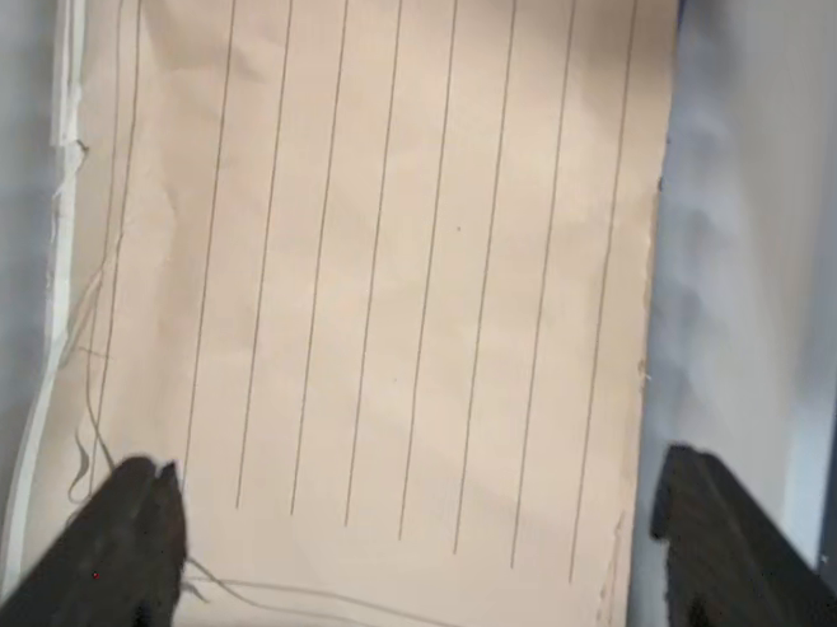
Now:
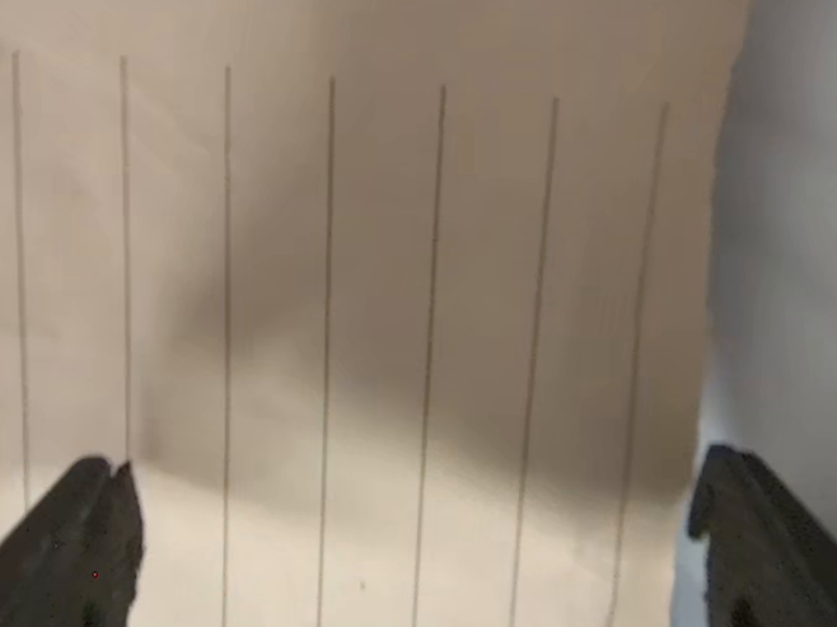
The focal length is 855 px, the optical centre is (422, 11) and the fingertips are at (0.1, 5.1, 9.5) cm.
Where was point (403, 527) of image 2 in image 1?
[487, 165]
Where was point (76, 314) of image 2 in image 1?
[315, 39]
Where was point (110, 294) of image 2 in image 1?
[334, 29]
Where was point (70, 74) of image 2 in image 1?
out of view
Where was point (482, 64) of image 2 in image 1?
out of view
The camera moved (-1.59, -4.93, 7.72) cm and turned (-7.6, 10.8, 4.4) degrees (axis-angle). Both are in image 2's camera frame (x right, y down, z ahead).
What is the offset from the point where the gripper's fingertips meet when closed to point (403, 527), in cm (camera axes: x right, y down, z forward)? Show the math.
Same point in image 1: (487, 165)
Lens distortion: small
Corrected for the turn = (487, 165) rotated by (7.6, -10.8, -4.4) degrees = (333, 51)
Disparity in y = 51 − 527 = -476 px
Pixels from centre = 51 − 11 = 40 px
Depth = (focal length × move down − pixels from centre × move ahead) ÷ disparity = (855 × (-4.93) − 40 × 7.72) ÷ (-476) = (-4215.15 − 308.8) ÷ (-476) = -4523.95 ÷ (-476) = 9.5 cm
Right of the camera ≈ -0.2 cm
Down from the camera ≈ 5.4 cm
Offset = (right, down, depth) − fingertips = (-0.2, 5.4, 9.5) − (0.1, 5.1, 9.5) = (-0.3, 0.3, 0.0) cm
Is that point where the fingertips would close? yes
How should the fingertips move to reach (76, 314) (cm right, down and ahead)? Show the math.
Same point in image 1: (315, 39)
Lens distortion: small
Corrected for the turn = (315, 39) rotated by (7.6, -10.8, -4.4) degrees = (143, -61)
Disparity in y = -61 − 314 = -375 px
Pixels from centre = -61 − 11 = -72 px
Depth = (focal length × move down − pixels from centre × move ahead) ÷ disparity = (855 × (-4.93) − (-72) × 7.72) ÷ (-375) = (-4215.15 − (-555.84)) ÷ (-375) = -3659.31 ÷ (-375) = 9.8 cm
Right of the camera ≈ -3.9 cm
Down from the camera ≈ 3.2 cm
Offset = (right, down, depth) − fingertips = (-3.9, 3.2, 9.8) − (0.1, 5.1, 9.5) = (-4.0, -1.9, 0.3) cm
Is that point where the fingertips would close? maybe
